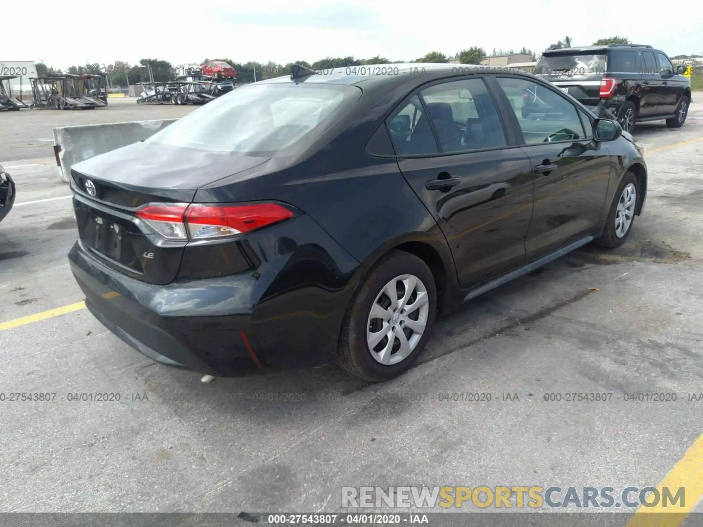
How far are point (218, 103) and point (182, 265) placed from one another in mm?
1564

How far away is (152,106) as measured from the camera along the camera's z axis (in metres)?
35.7

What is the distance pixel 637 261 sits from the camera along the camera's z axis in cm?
489

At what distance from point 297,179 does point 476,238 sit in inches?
52.8

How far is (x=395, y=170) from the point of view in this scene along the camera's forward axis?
2.89m

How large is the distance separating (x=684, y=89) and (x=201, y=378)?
1483 centimetres

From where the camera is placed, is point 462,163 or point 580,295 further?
point 580,295

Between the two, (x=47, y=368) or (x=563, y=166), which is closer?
(x=47, y=368)

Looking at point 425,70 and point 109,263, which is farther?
point 425,70

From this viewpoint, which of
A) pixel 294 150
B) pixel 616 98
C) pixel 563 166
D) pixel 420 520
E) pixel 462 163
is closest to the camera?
pixel 420 520

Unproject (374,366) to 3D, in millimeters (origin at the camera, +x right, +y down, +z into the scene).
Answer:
(124, 553, 2986)

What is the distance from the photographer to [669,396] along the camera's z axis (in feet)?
9.59

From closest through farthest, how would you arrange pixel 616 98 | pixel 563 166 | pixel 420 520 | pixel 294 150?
pixel 420 520 < pixel 294 150 < pixel 563 166 < pixel 616 98

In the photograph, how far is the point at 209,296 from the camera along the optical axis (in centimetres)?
240

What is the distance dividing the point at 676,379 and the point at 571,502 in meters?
1.25

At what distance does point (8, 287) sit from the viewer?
4.62 meters

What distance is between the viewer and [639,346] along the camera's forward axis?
135 inches

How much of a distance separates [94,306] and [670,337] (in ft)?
11.4

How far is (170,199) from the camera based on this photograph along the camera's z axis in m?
2.40

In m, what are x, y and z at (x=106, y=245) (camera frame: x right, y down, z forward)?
(-1.23, -0.09, 2.80)

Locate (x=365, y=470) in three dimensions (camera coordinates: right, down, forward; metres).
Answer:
(0.06, 0.91, 2.47)

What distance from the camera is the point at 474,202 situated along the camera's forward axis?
3.30 metres

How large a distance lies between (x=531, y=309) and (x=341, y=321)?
1.85 metres
